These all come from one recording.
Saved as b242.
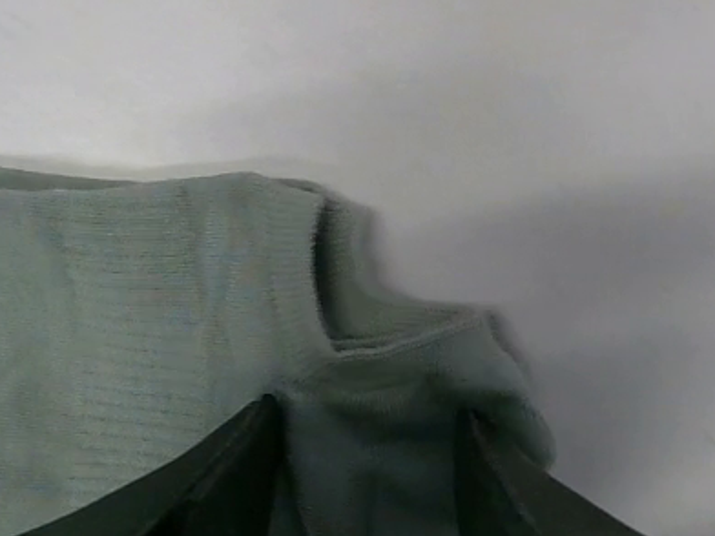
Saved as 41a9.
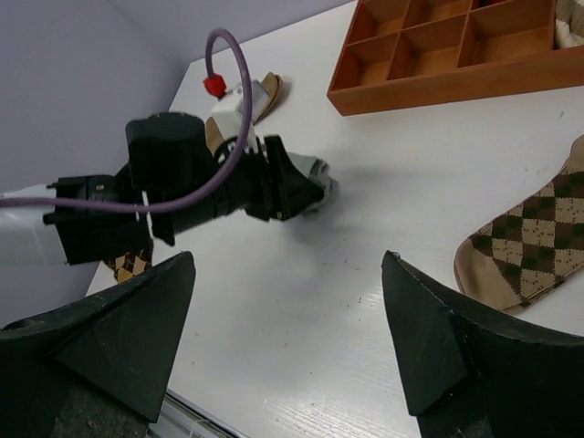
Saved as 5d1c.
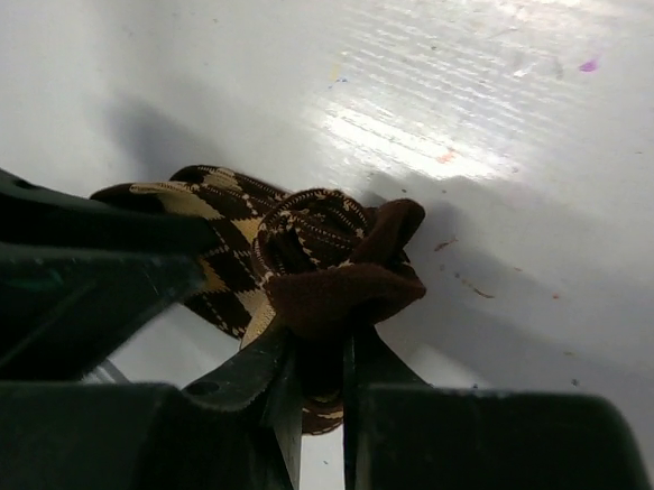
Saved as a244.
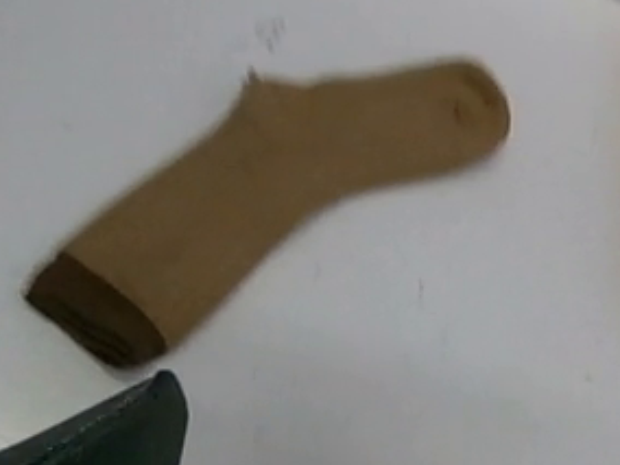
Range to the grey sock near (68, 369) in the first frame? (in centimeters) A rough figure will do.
15

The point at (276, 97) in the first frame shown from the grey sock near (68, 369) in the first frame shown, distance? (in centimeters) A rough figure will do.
7

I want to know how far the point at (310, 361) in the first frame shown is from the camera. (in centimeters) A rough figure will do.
14

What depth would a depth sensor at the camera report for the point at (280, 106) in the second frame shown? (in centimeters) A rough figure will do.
63

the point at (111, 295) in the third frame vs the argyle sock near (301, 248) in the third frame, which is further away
point at (111, 295) in the third frame

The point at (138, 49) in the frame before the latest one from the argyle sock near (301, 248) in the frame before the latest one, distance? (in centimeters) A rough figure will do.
15

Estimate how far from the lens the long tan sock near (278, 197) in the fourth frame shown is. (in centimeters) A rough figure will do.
50

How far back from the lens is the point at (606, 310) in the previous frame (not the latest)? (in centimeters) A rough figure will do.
11

